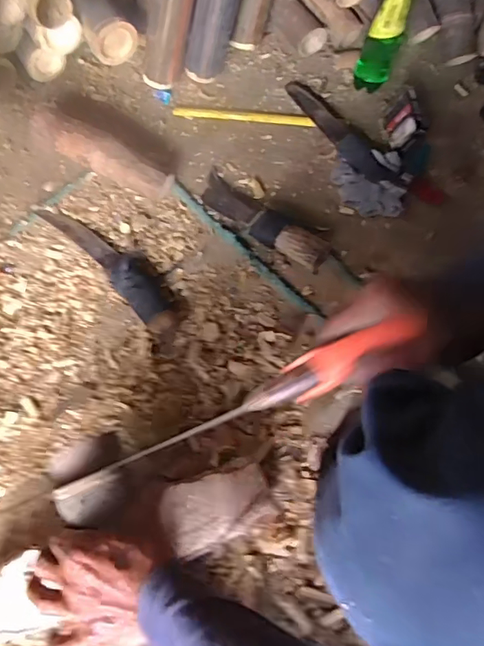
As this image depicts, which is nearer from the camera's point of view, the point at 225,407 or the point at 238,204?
the point at 225,407

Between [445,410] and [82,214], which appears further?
[82,214]

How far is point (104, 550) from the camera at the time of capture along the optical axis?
1.497 feet

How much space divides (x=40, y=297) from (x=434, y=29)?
2.555 feet

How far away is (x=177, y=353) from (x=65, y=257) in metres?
0.23

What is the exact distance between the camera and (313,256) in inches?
26.37

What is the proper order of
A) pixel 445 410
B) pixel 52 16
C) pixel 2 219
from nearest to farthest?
1. pixel 445 410
2. pixel 52 16
3. pixel 2 219

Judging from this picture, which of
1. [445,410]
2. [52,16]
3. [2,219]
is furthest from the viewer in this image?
[2,219]

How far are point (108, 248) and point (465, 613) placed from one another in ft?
1.98

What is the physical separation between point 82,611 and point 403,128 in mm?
730

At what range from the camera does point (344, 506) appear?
25.0 cm

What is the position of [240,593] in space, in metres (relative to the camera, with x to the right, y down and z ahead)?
(-0.006, 0.280, 0.580)

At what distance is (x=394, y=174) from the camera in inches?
28.93

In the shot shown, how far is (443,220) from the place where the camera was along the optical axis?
728mm

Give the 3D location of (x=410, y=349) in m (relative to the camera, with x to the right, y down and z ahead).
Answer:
(0.122, 0.015, 0.377)

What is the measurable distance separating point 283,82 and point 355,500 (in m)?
0.76

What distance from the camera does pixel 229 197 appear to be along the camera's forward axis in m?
0.73

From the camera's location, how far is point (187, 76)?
79.8 cm

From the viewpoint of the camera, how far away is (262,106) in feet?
2.62

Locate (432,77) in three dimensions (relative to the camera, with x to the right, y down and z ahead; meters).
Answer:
(0.333, -0.434, 0.821)

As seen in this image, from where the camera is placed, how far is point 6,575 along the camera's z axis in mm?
527

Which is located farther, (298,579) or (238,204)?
(238,204)

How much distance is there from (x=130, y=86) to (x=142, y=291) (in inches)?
16.26
